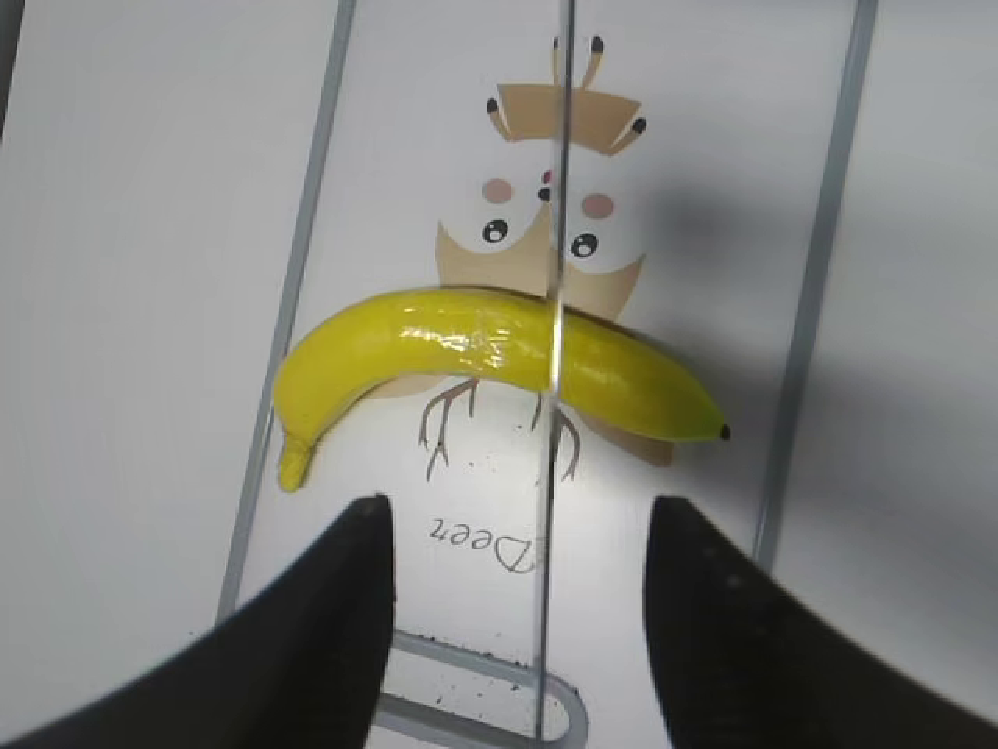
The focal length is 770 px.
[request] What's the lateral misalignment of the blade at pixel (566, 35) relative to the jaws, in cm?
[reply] Right by 2.3 centimetres.
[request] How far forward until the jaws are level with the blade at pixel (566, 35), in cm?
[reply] 24.2 centimetres.
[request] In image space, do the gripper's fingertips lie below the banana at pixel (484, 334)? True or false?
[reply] True.
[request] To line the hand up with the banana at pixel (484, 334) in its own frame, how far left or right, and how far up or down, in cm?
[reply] Left by 0.9 centimetres and down by 2.1 centimetres.
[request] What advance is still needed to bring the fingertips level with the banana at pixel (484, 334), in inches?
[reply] 6.5 inches.
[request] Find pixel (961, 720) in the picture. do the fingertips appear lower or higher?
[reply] Higher.
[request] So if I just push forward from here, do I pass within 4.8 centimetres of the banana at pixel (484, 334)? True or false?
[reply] True.
